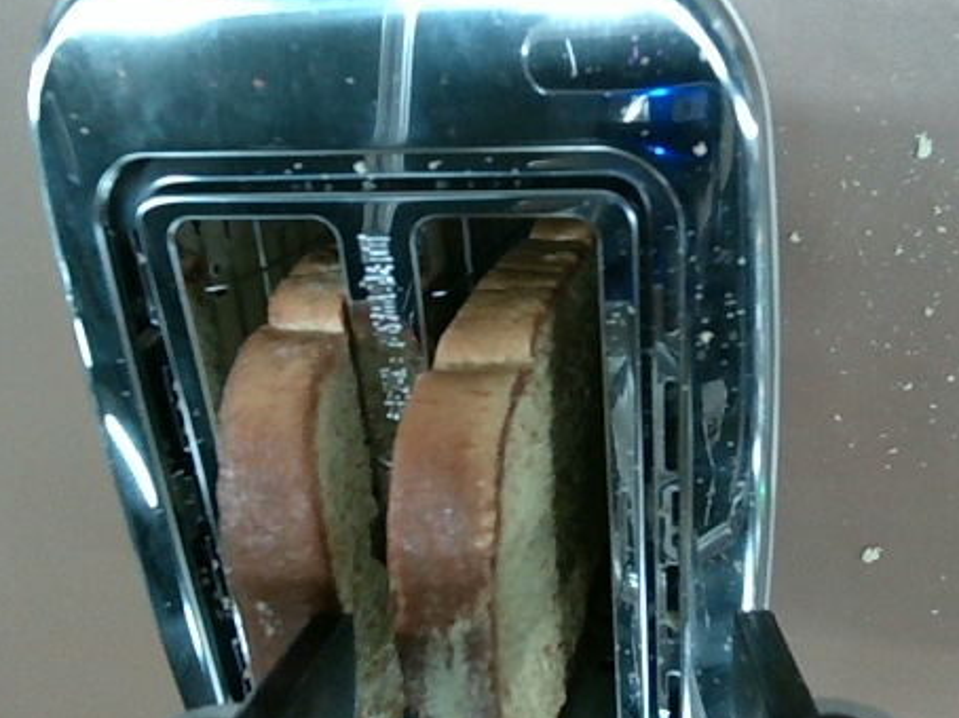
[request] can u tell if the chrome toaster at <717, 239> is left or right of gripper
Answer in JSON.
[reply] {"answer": "right"}
